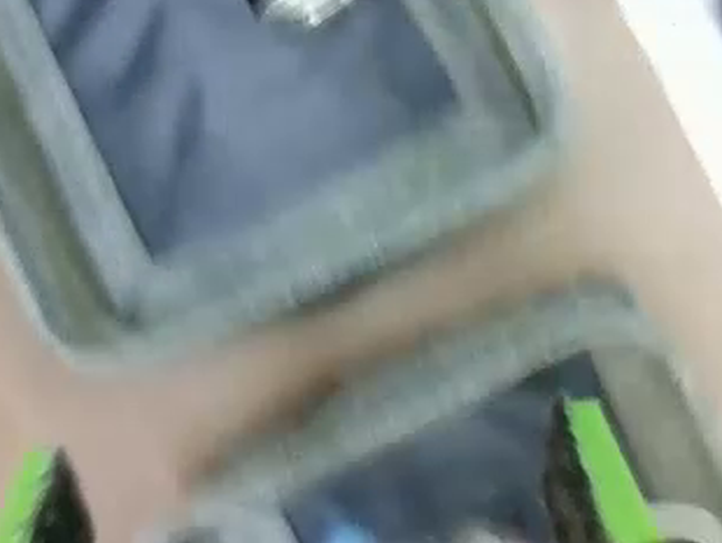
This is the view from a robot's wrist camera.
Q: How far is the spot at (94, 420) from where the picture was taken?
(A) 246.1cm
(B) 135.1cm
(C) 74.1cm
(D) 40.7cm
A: D
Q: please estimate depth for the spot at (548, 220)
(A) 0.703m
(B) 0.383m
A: B
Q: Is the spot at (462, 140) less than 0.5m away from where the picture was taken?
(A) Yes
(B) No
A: A
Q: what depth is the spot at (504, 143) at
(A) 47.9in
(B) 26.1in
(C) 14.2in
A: C
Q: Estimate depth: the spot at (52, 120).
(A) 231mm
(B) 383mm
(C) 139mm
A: B
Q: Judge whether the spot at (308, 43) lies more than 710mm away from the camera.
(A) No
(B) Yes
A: A
